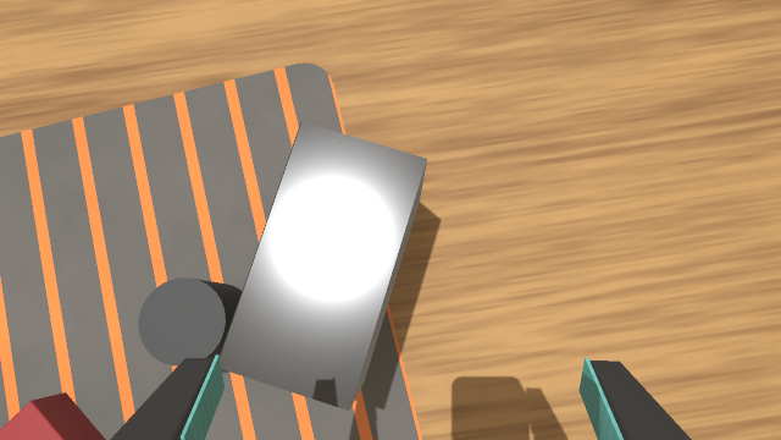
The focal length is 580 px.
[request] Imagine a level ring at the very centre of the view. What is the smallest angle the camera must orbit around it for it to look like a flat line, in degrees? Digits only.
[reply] 81
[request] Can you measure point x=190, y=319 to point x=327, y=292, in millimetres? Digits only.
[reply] 72
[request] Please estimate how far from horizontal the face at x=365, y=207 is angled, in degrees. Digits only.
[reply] 0
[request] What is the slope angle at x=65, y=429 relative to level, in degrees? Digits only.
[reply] 90
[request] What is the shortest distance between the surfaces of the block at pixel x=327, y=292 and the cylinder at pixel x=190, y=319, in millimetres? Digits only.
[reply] 11
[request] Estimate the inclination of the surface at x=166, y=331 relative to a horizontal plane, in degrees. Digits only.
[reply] 0
